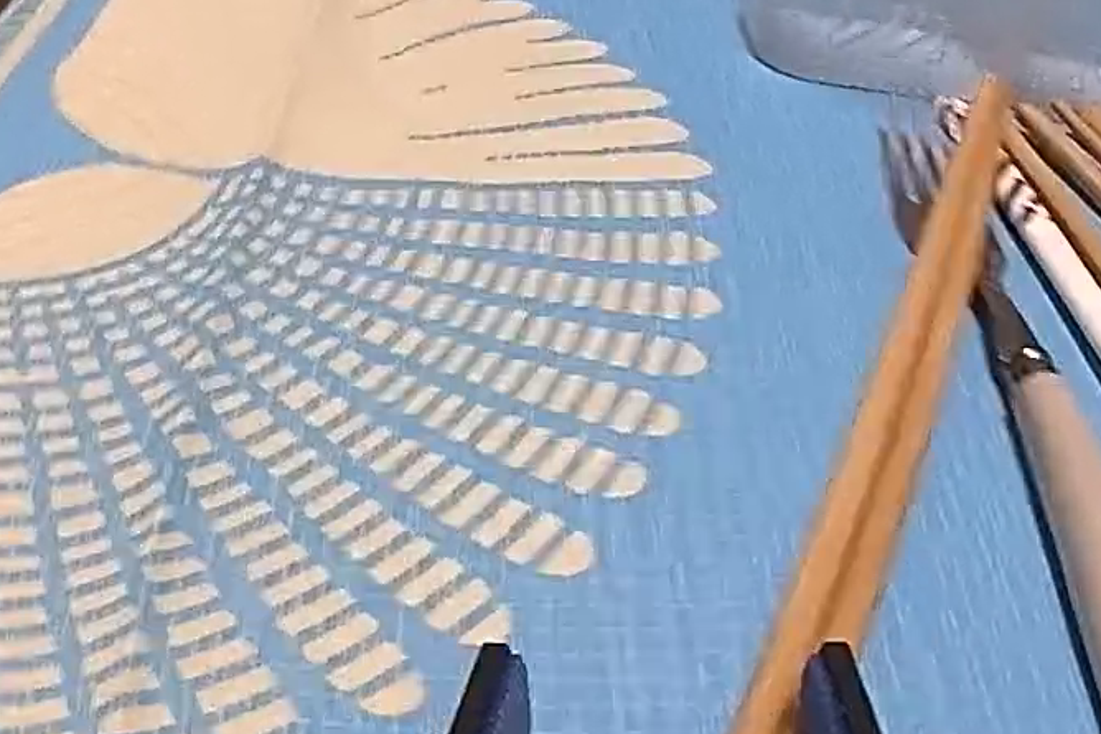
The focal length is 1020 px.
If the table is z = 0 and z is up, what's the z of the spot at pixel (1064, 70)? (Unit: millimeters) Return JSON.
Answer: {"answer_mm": 20}
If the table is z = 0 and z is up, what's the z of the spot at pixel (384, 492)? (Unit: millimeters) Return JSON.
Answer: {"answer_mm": 0}
